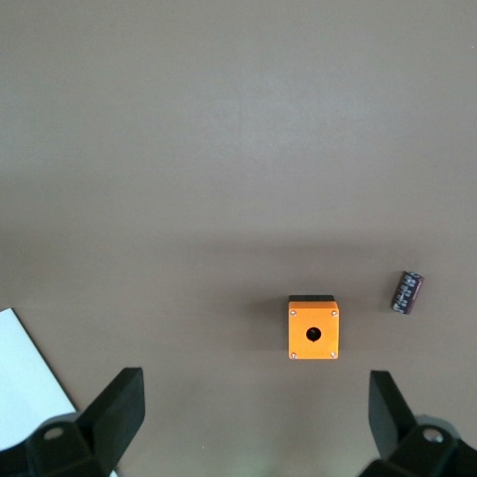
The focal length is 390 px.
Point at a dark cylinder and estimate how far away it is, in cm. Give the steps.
Pixel: (407, 292)
Edges: (398, 312), (414, 273)
Apparent size = sqrt((414 - 398)**2 + (312 - 273)**2) = 42 px
Physical size ~ 6.6 cm
Distance = focal length * physical size / apparent size = 390 * 6.6 / 42 = 61.3 cm
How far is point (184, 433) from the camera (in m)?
0.654
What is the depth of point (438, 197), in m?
0.581
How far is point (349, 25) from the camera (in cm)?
53.9
